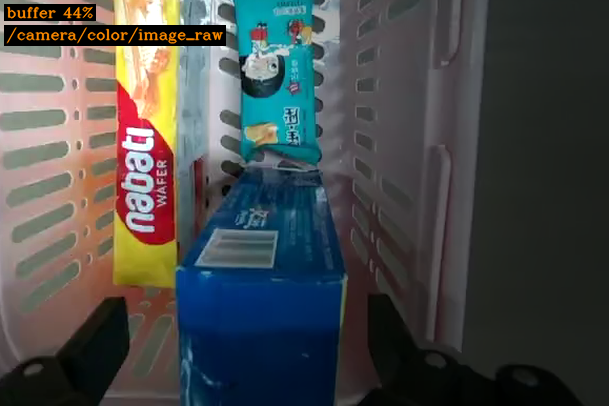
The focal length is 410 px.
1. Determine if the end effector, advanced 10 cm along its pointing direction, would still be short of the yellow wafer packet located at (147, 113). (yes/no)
no
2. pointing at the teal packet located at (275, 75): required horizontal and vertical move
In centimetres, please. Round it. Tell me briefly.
Shift 1 cm right and 9 cm up.
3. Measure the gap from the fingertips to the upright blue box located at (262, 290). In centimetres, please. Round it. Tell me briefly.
It's 3 cm.
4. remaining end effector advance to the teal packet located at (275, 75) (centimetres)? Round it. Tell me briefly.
Around 10 cm to go.
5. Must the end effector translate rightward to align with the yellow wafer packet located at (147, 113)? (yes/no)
no
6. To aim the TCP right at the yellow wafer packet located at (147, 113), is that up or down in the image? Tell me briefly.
Up.
